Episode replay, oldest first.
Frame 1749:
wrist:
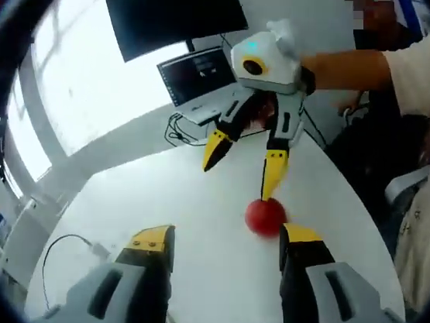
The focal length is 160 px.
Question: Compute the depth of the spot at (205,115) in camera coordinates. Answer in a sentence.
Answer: Looking through the camera, the spot at (205,115) is about 556 mm away.

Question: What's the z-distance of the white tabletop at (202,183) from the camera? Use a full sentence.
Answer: The camera's distance to the white tabletop at (202,183) comes out to 445 mm.

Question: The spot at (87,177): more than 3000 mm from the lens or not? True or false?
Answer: False

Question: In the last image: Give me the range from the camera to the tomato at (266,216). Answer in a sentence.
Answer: Along the camera's viewing axis, the tomato at (266,216) is 231 mm out.

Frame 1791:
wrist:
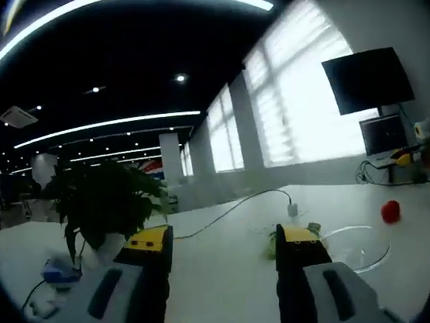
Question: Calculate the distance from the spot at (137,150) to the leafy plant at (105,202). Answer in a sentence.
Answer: The Euclidean distance from the spot at (137,150) to the leafy plant at (105,202) measures 5688 mm.

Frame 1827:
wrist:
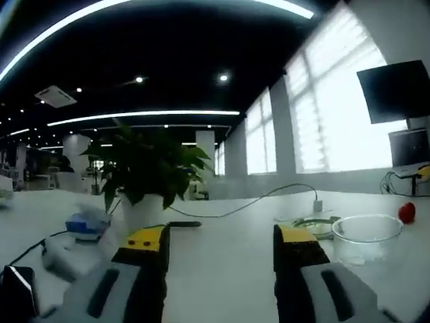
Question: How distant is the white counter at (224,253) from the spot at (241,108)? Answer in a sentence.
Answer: The segment joining the spot at (241,108) and the white counter at (224,253) has a length of 4258 mm.

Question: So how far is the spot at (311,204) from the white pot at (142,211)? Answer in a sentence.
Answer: distance from the spot at (311,204) to the white pot at (142,211) is roughly 790 mm

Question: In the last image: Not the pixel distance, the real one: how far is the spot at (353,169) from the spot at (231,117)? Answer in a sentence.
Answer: The spot at (231,117) lies at a distance from the spot at (353,169) of about 4191 mm.

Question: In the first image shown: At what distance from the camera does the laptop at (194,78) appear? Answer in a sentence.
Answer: Measured from the camera, the laptop at (194,78) is 708 mm away.

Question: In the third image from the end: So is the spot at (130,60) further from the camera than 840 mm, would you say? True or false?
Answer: False

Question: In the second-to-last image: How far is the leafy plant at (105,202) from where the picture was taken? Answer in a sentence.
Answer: Along the camera's viewing axis, the leafy plant at (105,202) is 286 mm out.

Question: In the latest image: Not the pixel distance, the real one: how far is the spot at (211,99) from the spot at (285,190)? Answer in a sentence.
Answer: A straight line from the spot at (211,99) to the spot at (285,190) would be 2706 mm long.

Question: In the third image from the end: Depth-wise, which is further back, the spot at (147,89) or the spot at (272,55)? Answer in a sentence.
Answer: Of the spot at (147,89) and the spot at (272,55), the one farther from the camera is the spot at (147,89).

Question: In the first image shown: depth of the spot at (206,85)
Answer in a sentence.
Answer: Along the camera's viewing axis, the spot at (206,85) is 740 mm out.

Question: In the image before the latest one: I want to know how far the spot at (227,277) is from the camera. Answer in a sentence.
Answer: Seen from the camera, the spot at (227,277) lies at a depth of 299 mm.

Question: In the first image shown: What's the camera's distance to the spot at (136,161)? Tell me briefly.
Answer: The scene depth at the spot at (136,161) is 767 mm.

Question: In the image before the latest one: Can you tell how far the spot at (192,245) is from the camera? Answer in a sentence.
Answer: Judging by eye, the spot at (192,245) is 497 mm from the camera.

